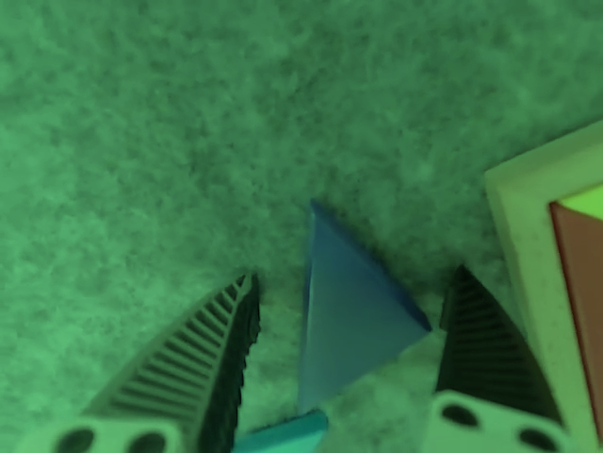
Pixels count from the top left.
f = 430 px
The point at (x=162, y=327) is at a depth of 4.7 inches.
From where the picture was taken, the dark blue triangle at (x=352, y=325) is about 4.4 inches away.
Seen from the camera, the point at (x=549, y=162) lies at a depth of 3.7 inches.
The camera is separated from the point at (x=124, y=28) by 3.4 inches.
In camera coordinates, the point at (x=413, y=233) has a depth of 4.3 inches.
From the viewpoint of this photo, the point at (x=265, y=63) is 3.5 inches away.
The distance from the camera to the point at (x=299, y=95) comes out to 3.6 inches.
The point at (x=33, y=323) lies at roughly 4.7 inches from the camera.
